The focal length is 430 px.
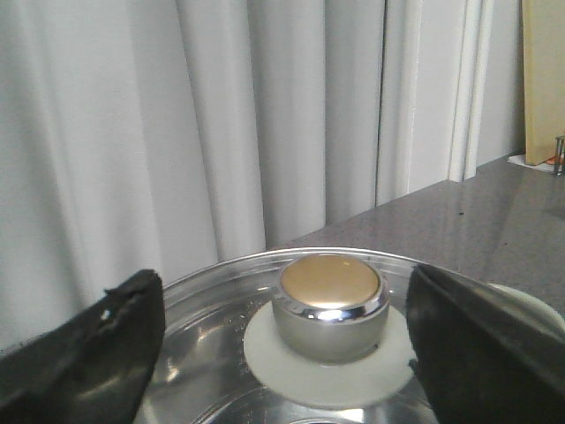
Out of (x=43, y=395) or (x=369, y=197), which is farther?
(x=369, y=197)

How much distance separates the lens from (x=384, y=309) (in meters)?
0.16

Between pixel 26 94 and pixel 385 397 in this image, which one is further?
pixel 26 94

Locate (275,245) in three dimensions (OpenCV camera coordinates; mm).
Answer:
(-11, 76, 650)

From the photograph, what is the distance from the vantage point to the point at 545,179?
0.79 meters

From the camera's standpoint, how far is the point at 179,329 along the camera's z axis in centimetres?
26.3

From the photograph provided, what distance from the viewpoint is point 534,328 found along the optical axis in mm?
74

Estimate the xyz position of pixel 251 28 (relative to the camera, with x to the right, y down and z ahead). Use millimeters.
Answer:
(-39, -203, 537)

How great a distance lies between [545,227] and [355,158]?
0.28 metres

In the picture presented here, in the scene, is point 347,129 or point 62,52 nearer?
point 62,52

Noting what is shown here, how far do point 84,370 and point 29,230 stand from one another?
0.41 m

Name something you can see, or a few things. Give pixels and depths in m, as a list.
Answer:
- round shiny knob (330, 299): 0.160 m
- white curtain (221, 123): 0.515 m
- lid (212, 354): 0.275 m

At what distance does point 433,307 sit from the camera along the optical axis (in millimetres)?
90

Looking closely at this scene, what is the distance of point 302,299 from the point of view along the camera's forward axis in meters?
0.16

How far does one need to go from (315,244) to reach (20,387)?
539 mm

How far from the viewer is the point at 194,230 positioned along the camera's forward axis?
517 mm

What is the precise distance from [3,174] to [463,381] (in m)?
0.43

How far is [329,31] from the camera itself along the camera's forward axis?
0.61 metres
